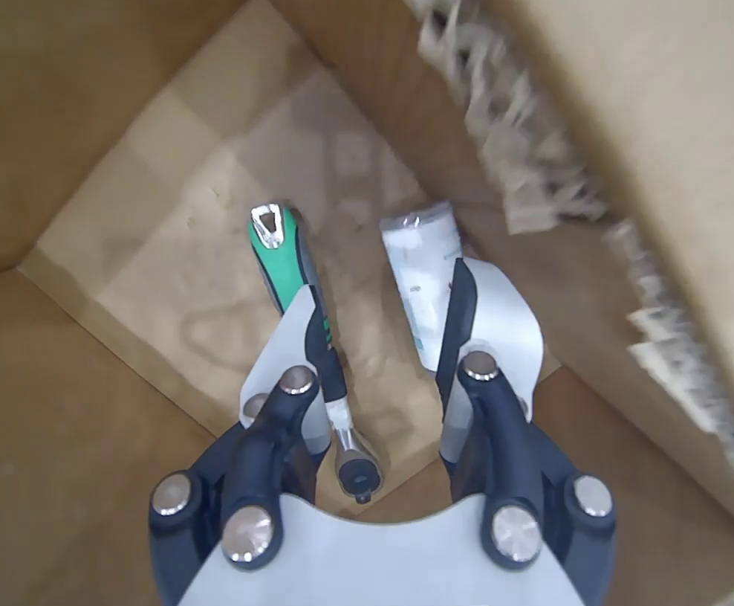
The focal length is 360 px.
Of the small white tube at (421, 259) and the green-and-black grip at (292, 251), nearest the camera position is the small white tube.
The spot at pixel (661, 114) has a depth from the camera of 54 millimetres.
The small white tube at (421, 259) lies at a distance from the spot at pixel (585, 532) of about 125 millimetres.
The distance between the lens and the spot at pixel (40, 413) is 195 millimetres.
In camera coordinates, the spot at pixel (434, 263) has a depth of 171 millimetres.
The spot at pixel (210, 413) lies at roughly 259 millimetres from the camera.
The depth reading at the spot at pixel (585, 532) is 61 millimetres.
